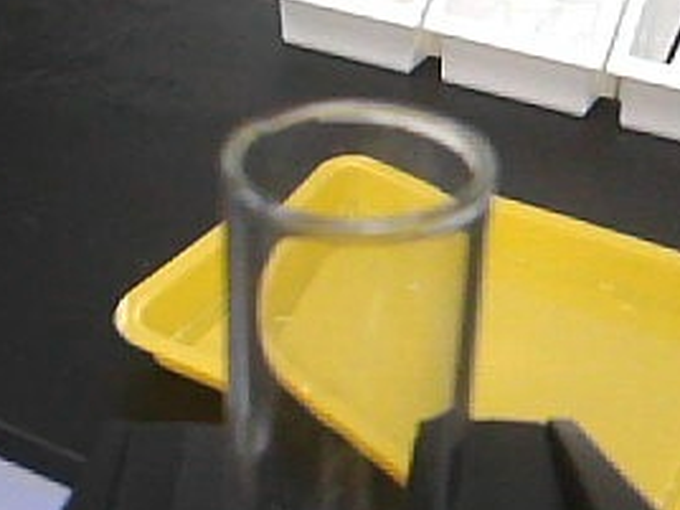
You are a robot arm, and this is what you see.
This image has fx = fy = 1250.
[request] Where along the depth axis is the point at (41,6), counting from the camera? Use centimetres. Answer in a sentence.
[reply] The camera sees the point at (41,6) at a depth of 117.5 centimetres.
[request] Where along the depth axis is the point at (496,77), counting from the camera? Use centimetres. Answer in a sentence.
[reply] The camera sees the point at (496,77) at a depth of 104.1 centimetres.
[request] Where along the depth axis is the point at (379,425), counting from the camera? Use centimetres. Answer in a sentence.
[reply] The camera sees the point at (379,425) at a depth of 10.5 centimetres.
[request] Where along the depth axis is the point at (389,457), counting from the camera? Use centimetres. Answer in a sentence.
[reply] The camera sees the point at (389,457) at a depth of 10.5 centimetres.
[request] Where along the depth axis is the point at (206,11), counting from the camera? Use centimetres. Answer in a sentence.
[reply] The camera sees the point at (206,11) at a depth of 118.3 centimetres.
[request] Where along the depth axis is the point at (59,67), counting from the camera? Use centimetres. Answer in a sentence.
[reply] The camera sees the point at (59,67) at a depth of 105.8 centimetres.
